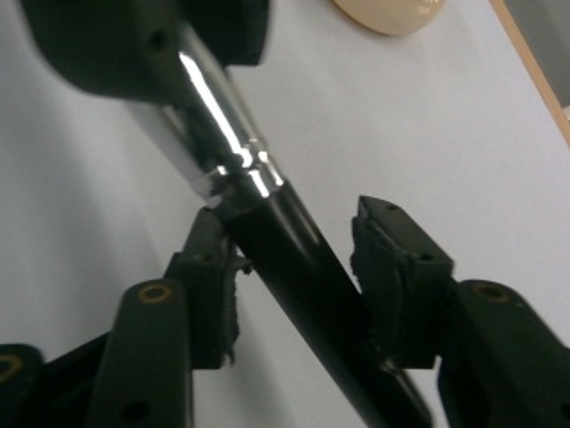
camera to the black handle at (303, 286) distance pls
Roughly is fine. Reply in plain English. The z-distance from the camera to the black handle at (303, 286) is 8 centimetres.
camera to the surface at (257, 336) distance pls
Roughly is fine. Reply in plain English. The z-distance from the camera to the surface at (257, 336) is 14 centimetres.
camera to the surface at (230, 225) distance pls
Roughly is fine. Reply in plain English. The z-distance from the camera to the surface at (230, 225) is 8 centimetres.
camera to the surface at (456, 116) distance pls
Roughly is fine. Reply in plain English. The z-distance from the camera to the surface at (456, 116) is 27 centimetres.
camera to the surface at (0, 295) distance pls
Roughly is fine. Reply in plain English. The z-distance from the camera to the surface at (0, 295) is 11 centimetres.
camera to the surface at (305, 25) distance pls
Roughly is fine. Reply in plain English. The z-distance from the camera to the surface at (305, 25) is 22 centimetres.
